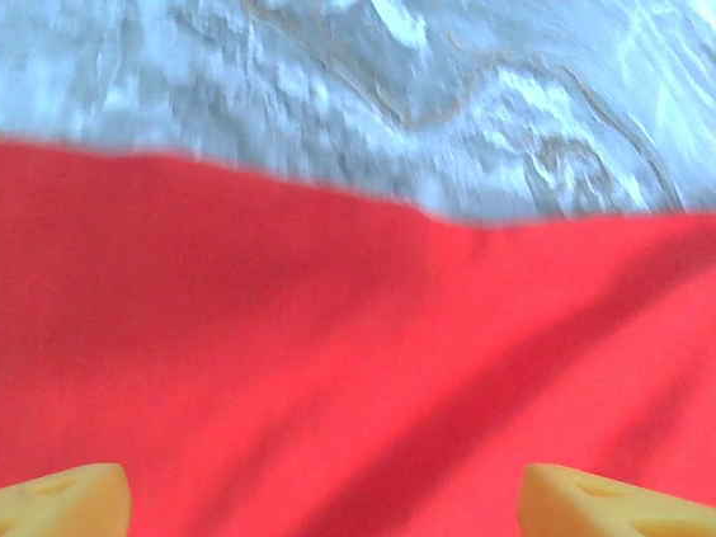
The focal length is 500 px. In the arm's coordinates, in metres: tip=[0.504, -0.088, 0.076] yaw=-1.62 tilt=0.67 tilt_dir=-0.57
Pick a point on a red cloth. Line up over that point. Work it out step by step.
Red cloth: pixel (323, 377)
Going straight down, the gripper lands at: (255, 449)
Error right in the picture: about 0.020 m
Error up in the picture: about 0.020 m
Picture right, in the arm's axes = (cos(yaw), sin(yaw)) = (cos(-1.62), sin(-1.62)) = (-0.049, -0.999)
Picture up, in the arm's axes = (-sin(yaw), cos(yaw)) = (0.999, -0.049)
Move = error right * picture right + error up * picture up = 0.020 * (-0.049, -0.999) + 0.020 * (0.999, -0.049) = (0.019, -0.021) m
New position = tip + move = (0.504, -0.088) + (0.019, -0.021) = (0.523, -0.109) m
Length of the move = sqrt(0.019^2 + (-0.021)^2) = 0.028 m
Lined up before the move (within 0.02 m)? 0.028 >= 0.02, so no
